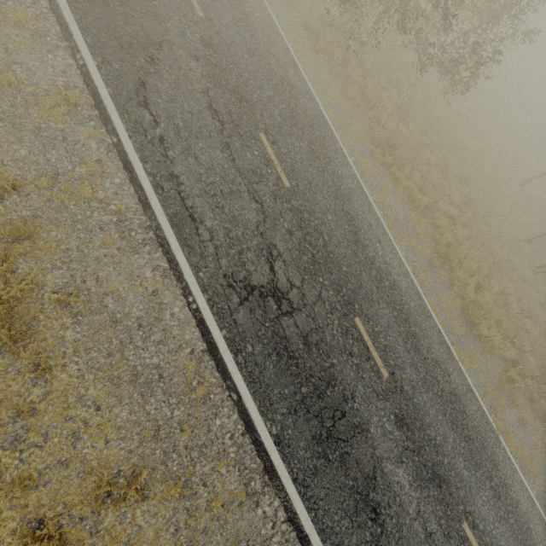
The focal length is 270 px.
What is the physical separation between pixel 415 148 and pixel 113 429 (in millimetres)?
15215

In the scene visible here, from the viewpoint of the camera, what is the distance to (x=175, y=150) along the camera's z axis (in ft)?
20.7

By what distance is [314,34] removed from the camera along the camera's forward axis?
12039 mm

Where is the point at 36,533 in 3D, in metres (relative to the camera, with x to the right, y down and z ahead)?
(-3.15, 3.47, 3.63)

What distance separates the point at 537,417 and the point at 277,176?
14.4 meters

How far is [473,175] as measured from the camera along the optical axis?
15.8m

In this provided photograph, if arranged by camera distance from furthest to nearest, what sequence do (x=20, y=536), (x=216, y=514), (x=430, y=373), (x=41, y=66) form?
(x=430, y=373)
(x=41, y=66)
(x=216, y=514)
(x=20, y=536)

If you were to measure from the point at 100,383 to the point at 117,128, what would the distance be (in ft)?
16.8

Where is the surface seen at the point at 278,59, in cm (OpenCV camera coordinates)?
(20, -753, 962)

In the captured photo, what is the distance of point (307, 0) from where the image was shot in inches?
501

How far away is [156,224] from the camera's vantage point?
5.65m

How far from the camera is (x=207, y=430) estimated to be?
198 inches

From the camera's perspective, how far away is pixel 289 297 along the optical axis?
657cm

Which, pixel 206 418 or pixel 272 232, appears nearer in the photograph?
pixel 206 418

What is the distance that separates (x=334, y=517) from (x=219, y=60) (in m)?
11.7

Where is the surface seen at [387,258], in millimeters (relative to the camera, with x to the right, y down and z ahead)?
(3835, -499, 9125)

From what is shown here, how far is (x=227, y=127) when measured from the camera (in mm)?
7285

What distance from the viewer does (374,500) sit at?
6004 millimetres

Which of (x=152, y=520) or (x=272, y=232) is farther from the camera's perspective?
(x=272, y=232)

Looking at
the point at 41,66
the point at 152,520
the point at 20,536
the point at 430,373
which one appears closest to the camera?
the point at 20,536

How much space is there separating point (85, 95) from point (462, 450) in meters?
13.2

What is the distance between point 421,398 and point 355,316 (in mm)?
3092
